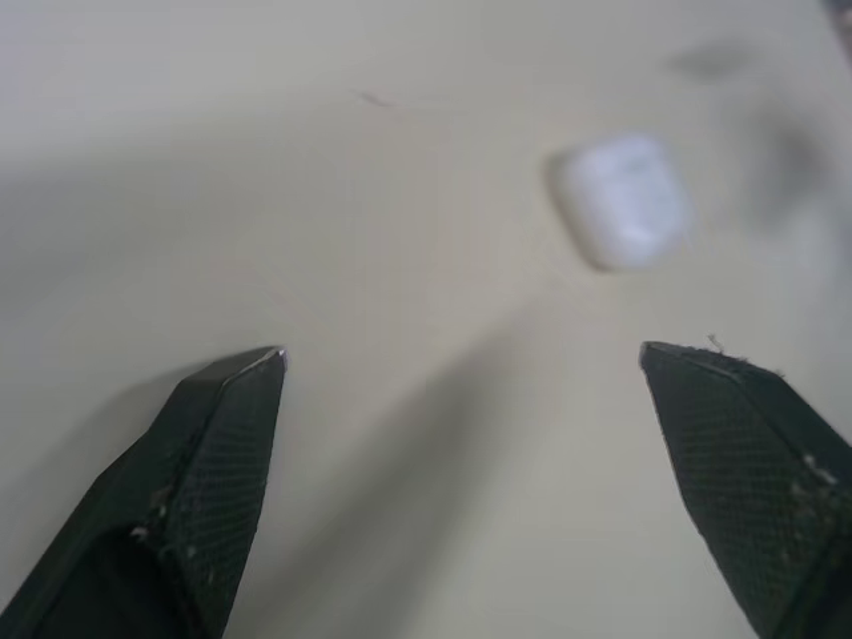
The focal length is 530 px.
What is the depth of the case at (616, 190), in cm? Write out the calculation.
Physical span ≈ 4.7 cm
Edge pixels: (594, 143), (652, 264)
Apparent span = √((652 − 594)² + (264 − 143)²) = 134 px
Depth = focal length × physical span ÷ apparent span = 530 × 4.7 ÷ 134 = 18.6 cm
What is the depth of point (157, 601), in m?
0.06
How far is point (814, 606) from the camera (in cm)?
5.9
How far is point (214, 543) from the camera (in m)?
0.07
